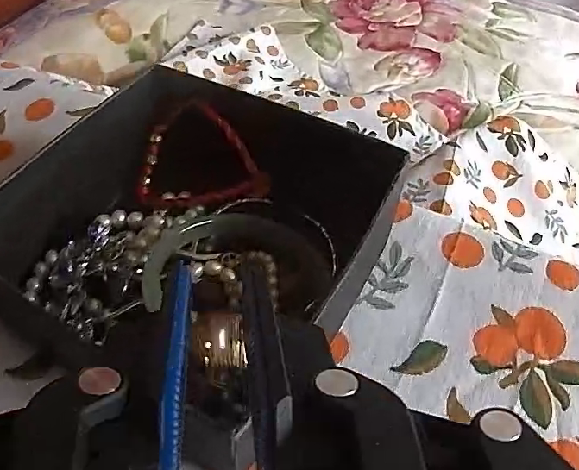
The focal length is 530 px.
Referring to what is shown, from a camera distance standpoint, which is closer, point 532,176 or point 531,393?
point 531,393

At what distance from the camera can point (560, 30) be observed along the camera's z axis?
0.959 meters

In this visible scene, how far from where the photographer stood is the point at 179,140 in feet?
0.813

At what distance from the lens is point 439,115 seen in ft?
2.403

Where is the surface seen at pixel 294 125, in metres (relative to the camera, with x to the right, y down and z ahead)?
(0.002, -0.044, 0.214)

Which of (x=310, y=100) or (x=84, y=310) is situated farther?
(x=310, y=100)

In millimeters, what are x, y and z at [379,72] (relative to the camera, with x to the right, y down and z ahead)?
(150, -260, 829)

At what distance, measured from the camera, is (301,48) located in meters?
0.859

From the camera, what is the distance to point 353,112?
697 mm

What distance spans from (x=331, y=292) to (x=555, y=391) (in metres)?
0.116

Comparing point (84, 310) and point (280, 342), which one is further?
point (84, 310)

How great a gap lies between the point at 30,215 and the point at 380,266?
5.90 inches

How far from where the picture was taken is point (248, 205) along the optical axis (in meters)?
0.229

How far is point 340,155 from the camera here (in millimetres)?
210

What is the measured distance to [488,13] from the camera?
98.5 centimetres

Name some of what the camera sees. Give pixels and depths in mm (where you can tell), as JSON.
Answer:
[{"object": "red cord bracelet", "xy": [198, 153]}, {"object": "gold bangle", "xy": [220, 339]}, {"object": "black open jewelry box", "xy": [358, 171], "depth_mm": 208}]

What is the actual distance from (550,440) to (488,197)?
0.351m

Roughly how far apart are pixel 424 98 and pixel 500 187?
29.4 cm
